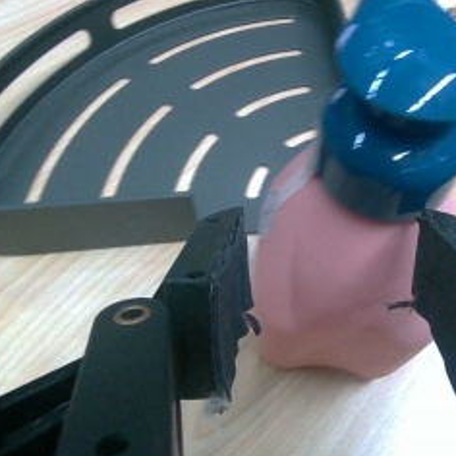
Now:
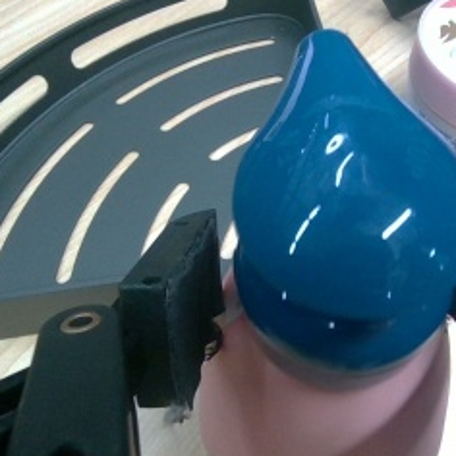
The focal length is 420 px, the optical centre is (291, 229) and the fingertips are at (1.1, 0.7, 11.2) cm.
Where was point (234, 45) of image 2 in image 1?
[258, 21]
